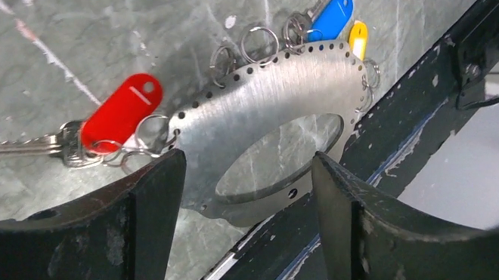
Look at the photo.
Is the blue-tagged key at [333, 17]'s pixel column index in the image higher than the silver key at [60, 145]'s? yes
Consider two statements: the red-tagged key at [131, 104] is to the right of the yellow tag at [358, 38], and the red-tagged key at [131, 104] is to the left of the yellow tag at [358, 38]. Which statement holds, the second claim or the first claim? the second claim
Which of the silver key at [60, 145] or the blue-tagged key at [333, 17] sits with a smaller gap to the image's upper border? the blue-tagged key
If the photo is flipped horizontally, on which side of the blue-tagged key at [333, 17] would the red-tagged key at [131, 104] appear: left or right? right
If my eyes are on the silver key at [60, 145] and I'm where the camera is, should I glance right or left to spot the yellow tag at [358, 38]? right
